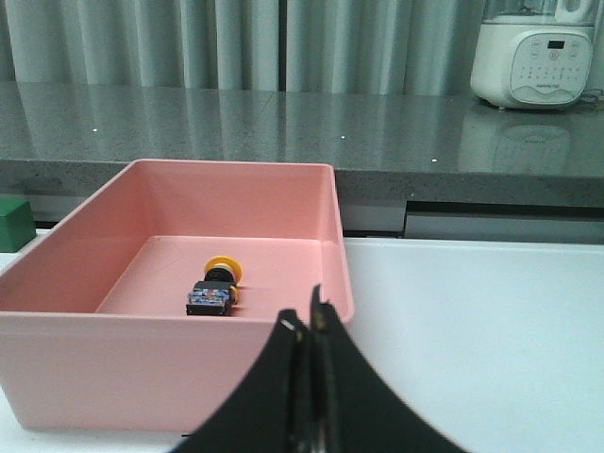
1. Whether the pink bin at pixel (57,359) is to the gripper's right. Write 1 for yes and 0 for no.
0
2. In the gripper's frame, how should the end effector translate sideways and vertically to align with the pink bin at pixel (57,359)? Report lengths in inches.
left: 6.1 in, down: 4.6 in
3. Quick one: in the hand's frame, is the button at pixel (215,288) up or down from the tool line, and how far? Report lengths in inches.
down: 5.7 in
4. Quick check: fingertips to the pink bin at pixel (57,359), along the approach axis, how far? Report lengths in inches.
5.7 in
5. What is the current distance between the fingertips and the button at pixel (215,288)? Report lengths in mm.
327 mm
